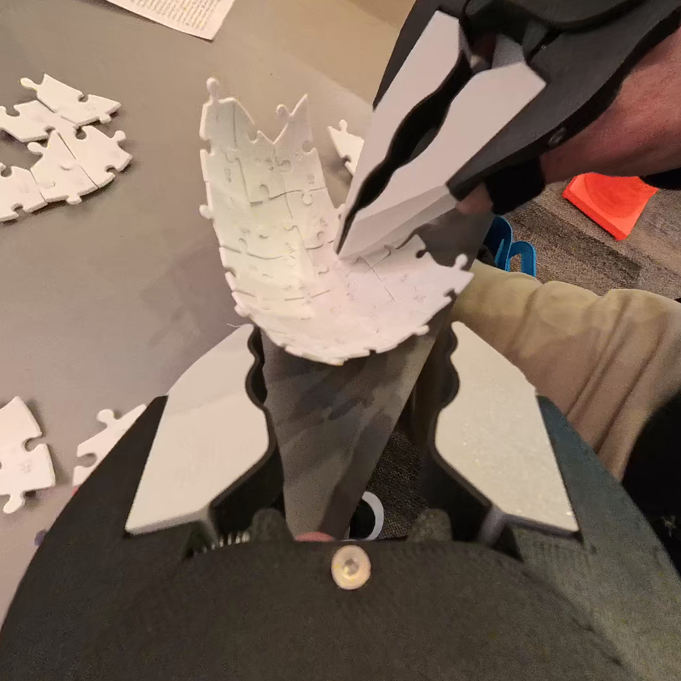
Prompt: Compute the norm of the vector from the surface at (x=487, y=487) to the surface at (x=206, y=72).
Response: 27.9cm.

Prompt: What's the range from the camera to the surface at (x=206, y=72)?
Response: 21.4cm.

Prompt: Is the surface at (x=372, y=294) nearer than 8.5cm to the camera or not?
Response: No.

